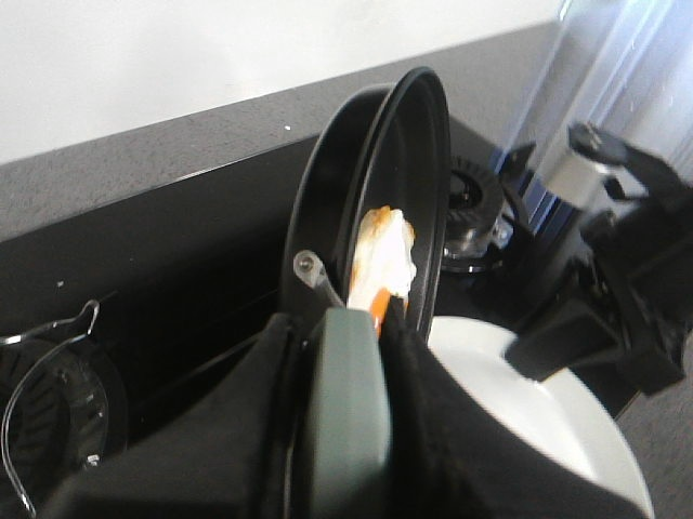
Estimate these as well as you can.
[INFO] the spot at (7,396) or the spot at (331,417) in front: The spot at (331,417).
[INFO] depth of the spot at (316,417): 8 cm.
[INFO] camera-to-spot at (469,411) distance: 8 cm.
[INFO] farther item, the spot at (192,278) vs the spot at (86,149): The spot at (86,149).
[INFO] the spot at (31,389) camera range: 33 cm.
